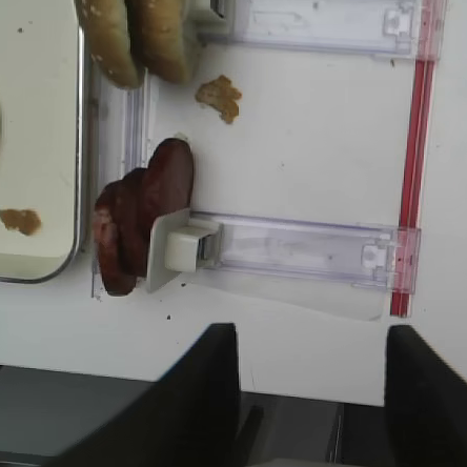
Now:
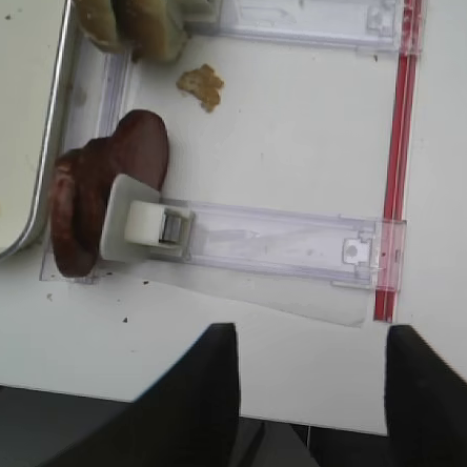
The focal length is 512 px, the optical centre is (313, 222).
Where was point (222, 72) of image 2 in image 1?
[239, 83]
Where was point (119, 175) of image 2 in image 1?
[157, 218]
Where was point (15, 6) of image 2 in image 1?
[25, 17]
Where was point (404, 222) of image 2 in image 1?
[419, 230]
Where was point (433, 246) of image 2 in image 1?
[445, 249]
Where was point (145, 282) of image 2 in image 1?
[183, 284]
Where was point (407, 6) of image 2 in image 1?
[425, 9]
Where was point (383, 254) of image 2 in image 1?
[399, 259]
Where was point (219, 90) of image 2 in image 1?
[237, 102]
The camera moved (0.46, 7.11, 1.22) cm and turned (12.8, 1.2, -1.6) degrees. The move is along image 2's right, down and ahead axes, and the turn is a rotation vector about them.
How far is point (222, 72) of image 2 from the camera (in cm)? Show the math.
Match in image 1: (239, 83)
Lens distortion: small
Without the rotation = (239, 83) rotated by (-12.8, -1.2, 1.6) degrees = (233, 198)
Disparity in y = 198 - 72 = 126 px
Pixels from centre = 198 - 222 = -24 px
Depth = (focal length · move down - pixels from centre · move ahead) / disparity = (512 · 7.11 - (-24) · 1.22) / 126 = (3640.32 - (-29.28)) / 126 = 3669.6 / 126 = 29.1 cm
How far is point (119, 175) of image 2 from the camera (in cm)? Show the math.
Match in image 1: (157, 218)
Lens distortion: small
Without the rotation = (157, 218) rotated by (-12.8, -1.2, 1.6) degrees = (140, 330)
Disparity in y = 330 - 175 = 155 px
Pixels from centre = 330 - 222 = 108 px
Depth = (focal length · move down - pixels from centre · move ahead) / disparity = (512 · 7.11 - 108 · 1.22) / 155 = (3640.32 - 131.76) / 155 = 3508.56 / 155 = 22.6 cm
